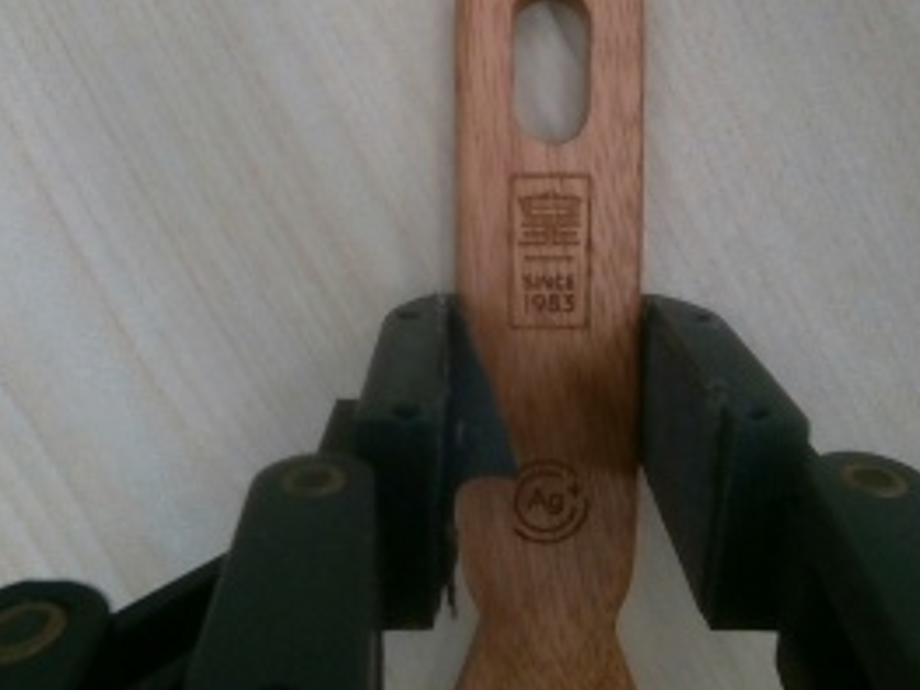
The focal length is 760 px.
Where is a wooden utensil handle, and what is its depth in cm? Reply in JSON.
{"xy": [550, 148], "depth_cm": 8.7}
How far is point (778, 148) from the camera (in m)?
0.110
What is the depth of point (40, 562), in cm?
11.7
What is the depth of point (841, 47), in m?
0.108
